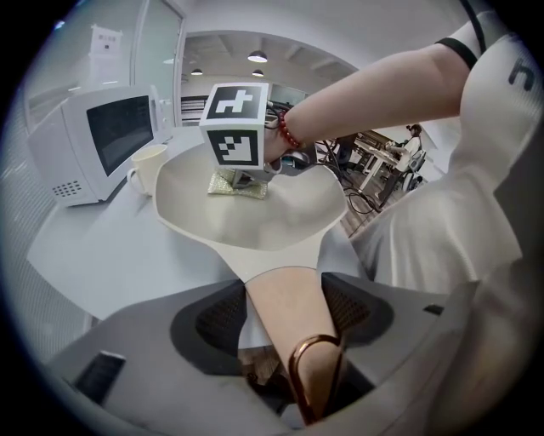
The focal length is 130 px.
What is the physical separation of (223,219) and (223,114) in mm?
171

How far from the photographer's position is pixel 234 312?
67mm

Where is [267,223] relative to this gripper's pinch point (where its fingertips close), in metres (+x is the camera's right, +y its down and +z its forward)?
(-0.033, -0.034, 0.128)

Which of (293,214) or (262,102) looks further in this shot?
(293,214)

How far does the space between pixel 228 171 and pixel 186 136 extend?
0.538 meters

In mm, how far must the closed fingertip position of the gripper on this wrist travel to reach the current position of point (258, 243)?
102

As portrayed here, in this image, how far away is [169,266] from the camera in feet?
0.444

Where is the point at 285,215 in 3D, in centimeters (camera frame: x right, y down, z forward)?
(0.9, 0.5, 25.9)

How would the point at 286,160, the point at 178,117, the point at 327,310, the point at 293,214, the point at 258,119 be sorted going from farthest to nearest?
the point at 178,117, the point at 293,214, the point at 286,160, the point at 258,119, the point at 327,310

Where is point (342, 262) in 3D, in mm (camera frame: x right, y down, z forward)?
(105, 84, 198)

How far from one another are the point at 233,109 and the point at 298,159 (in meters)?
0.125

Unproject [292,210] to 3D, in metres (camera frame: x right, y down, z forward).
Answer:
(0.026, -0.006, 0.269)

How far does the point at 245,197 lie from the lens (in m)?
0.273

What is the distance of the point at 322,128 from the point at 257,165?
0.100 meters

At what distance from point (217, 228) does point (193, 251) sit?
0.057m

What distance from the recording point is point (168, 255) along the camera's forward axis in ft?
0.476

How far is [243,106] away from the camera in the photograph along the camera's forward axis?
0.101 metres

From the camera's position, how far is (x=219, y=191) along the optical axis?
255mm

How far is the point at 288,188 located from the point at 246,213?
4.86 inches

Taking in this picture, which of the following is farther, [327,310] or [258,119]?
[258,119]

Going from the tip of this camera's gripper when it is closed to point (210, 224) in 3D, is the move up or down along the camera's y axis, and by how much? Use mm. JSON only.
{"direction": "up", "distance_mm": 34}

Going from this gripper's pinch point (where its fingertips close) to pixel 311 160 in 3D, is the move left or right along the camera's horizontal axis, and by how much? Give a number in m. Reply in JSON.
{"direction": "right", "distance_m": 0.043}

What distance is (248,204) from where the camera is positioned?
0.857 feet

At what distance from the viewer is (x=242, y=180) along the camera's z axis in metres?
0.240

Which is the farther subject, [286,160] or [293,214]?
[293,214]

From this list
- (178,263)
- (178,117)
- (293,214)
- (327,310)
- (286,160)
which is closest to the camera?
(327,310)

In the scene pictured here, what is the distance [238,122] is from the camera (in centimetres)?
9.9
